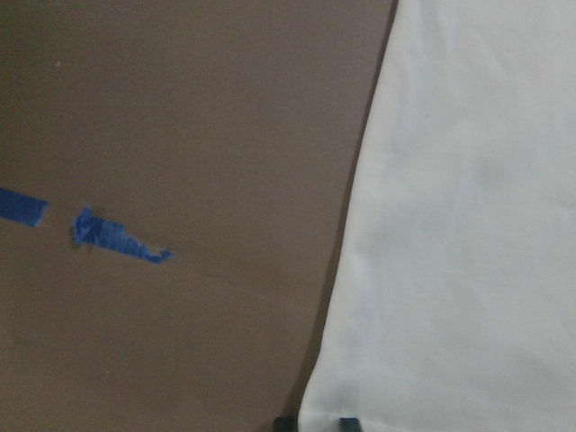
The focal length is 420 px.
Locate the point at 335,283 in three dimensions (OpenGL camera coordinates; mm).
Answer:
(18, -25, -162)

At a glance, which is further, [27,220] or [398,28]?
[398,28]

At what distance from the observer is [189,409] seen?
152 millimetres

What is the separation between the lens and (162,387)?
15.2 cm

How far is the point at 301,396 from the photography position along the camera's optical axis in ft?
0.51

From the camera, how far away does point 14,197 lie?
153 millimetres

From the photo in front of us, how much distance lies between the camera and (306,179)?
16.5cm

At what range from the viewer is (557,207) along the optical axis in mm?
174

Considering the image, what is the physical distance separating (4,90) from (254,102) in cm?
9.4

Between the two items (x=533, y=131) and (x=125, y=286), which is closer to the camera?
(x=125, y=286)

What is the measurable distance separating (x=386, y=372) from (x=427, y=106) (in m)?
0.11

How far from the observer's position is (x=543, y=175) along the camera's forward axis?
17.5 cm

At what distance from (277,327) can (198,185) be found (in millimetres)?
62

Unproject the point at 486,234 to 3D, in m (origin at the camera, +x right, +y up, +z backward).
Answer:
(0.080, -0.006, -0.170)

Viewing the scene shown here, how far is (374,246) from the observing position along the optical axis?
0.17 metres

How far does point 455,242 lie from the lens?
168 millimetres

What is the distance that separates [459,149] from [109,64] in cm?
14.4

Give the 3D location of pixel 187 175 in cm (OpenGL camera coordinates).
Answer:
(-3.9, 1.7, -16.1)

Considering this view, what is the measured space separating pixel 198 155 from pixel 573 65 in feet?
0.55

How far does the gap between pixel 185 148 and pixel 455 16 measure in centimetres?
12.8
